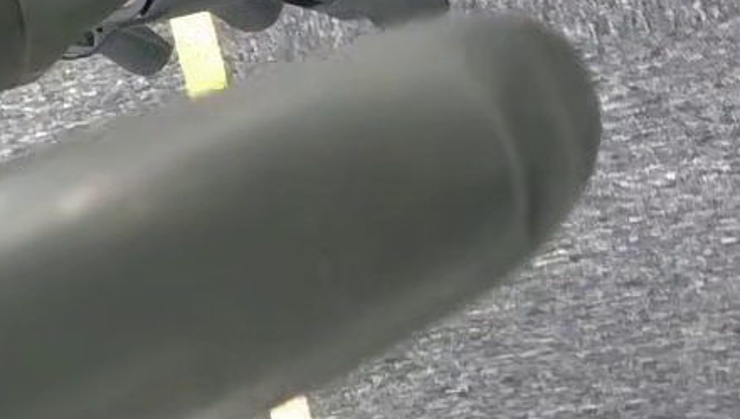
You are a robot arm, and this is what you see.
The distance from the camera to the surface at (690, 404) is 0.527 meters.
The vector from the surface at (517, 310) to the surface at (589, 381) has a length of 0.070 meters.
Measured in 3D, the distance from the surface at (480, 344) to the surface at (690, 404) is 0.144 meters.
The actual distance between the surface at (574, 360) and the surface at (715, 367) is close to 0.090 meters.
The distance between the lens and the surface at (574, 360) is 0.524 meters.
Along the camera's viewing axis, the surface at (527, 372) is 0.526 meters out.
